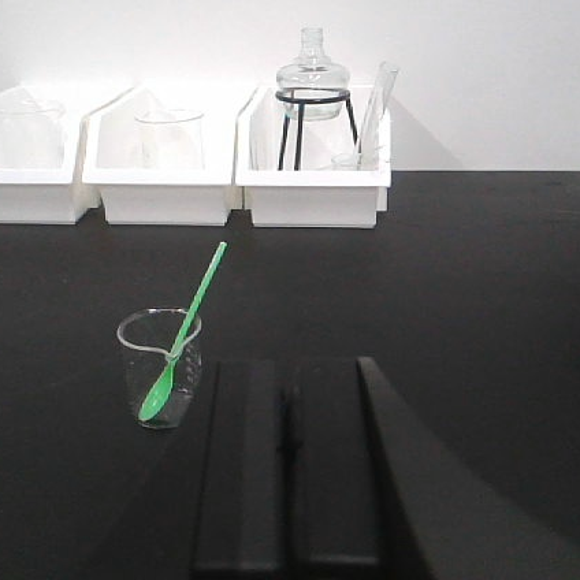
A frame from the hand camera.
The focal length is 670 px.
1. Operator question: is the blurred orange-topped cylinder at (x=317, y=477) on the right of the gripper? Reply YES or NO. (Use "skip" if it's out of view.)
skip
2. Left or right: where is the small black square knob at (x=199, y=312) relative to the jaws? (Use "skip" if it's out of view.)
skip
